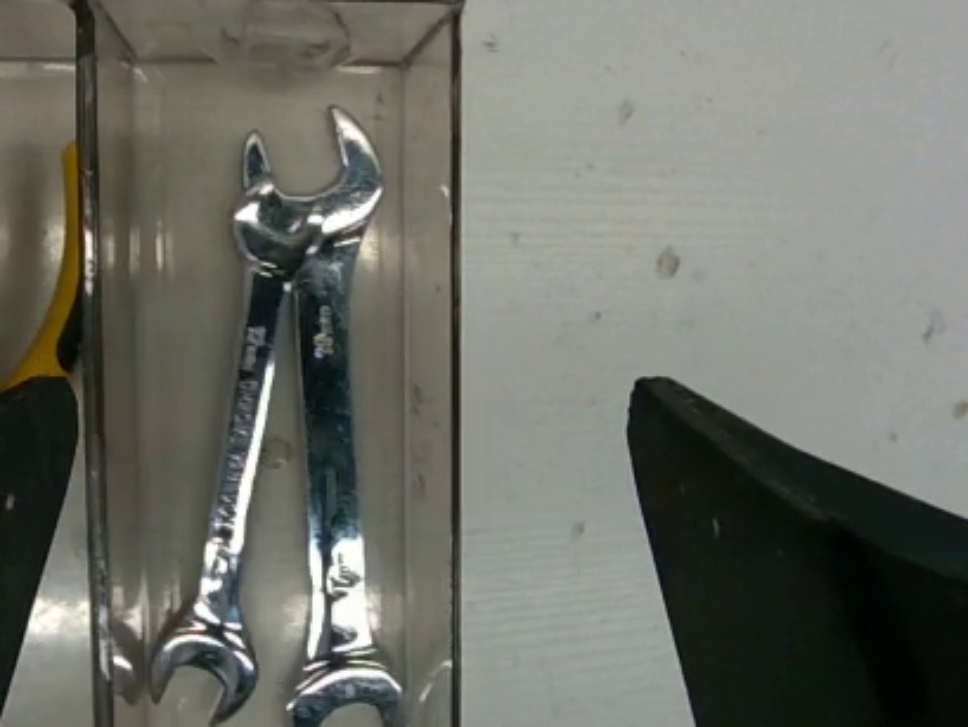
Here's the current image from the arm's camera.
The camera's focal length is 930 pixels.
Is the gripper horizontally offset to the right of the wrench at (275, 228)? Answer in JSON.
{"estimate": true}
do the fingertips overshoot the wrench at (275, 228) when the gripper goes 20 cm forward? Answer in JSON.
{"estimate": true}
